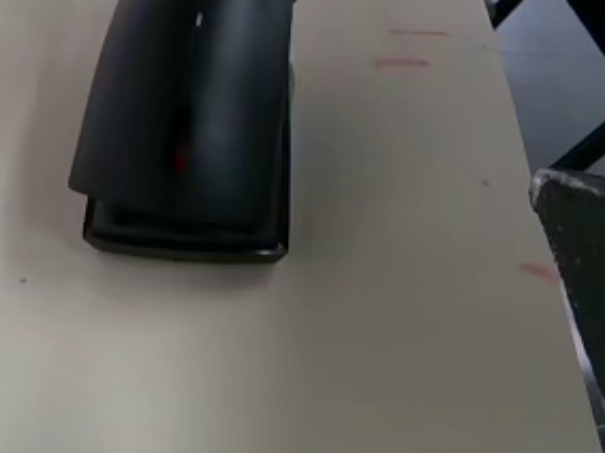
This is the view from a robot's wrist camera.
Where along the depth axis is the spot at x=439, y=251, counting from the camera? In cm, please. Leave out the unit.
24.3
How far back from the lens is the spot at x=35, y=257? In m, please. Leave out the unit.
0.227
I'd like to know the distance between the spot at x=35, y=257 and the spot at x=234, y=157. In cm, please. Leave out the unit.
6.1
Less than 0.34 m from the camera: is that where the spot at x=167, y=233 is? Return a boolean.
true
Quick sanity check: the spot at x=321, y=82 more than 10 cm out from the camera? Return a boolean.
true
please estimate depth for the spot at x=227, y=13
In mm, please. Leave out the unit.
247
